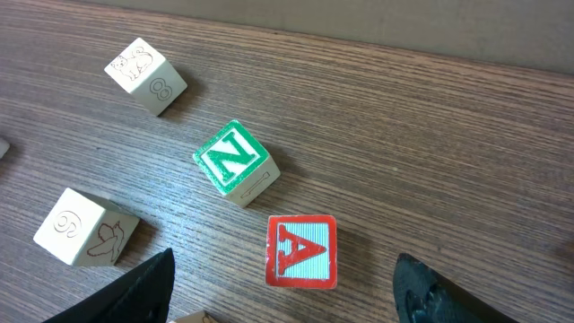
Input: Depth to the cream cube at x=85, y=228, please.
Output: About 14.3 centimetres.
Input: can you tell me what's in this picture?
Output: a few small wooden alphabet blocks are scattered on a brown wood-grain surface, with two dark gripper fingers at the bottom edge.
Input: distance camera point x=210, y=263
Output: The depth is 15.7 centimetres.
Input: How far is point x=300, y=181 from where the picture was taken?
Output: That's 16.5 centimetres.
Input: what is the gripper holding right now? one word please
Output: nothing
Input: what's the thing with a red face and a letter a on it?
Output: a letter block
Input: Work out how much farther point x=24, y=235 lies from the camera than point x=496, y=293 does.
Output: Point x=24, y=235 sits 4.9 centimetres further back.
